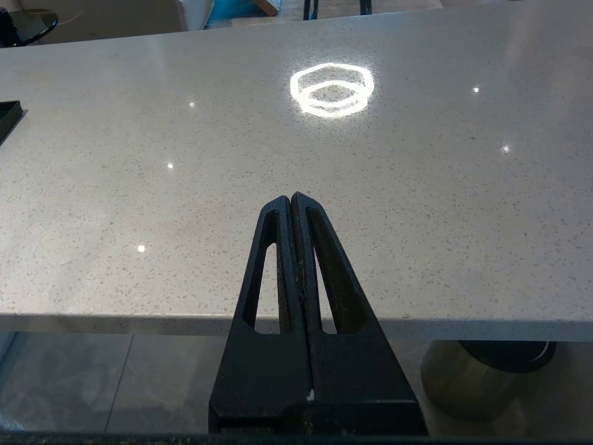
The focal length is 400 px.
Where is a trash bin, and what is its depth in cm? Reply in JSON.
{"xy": [475, 371], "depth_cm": 82.8}
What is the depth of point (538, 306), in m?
0.313
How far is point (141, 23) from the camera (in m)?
2.080
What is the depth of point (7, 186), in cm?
48.8
